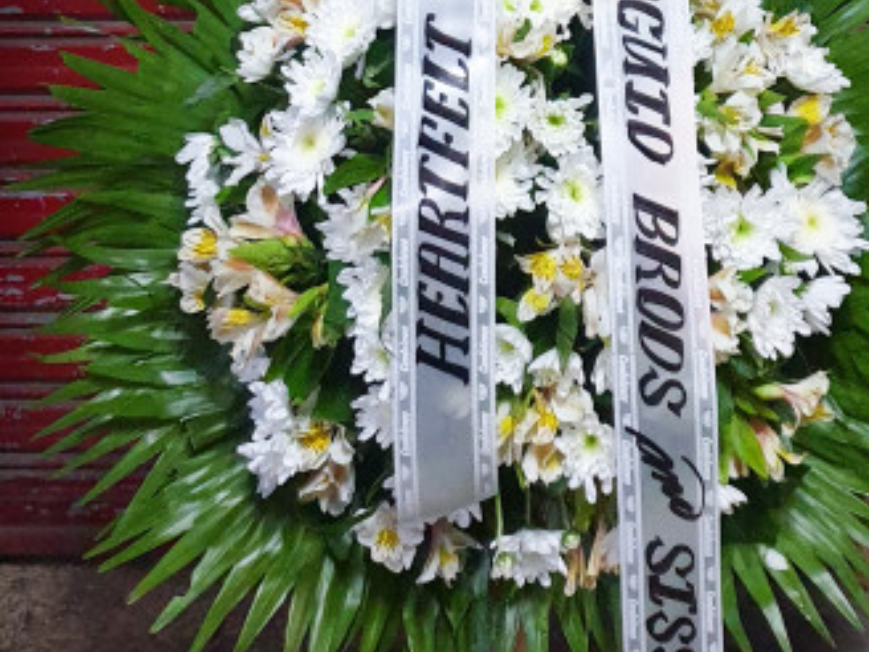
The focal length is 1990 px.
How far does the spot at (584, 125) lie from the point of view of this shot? 151cm
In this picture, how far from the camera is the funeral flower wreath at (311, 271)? 152cm
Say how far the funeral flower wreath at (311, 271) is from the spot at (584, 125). 24cm
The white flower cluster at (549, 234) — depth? 149cm
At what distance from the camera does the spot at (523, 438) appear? 150cm
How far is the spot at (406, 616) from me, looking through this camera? 157cm
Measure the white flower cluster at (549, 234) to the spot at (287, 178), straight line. 20cm
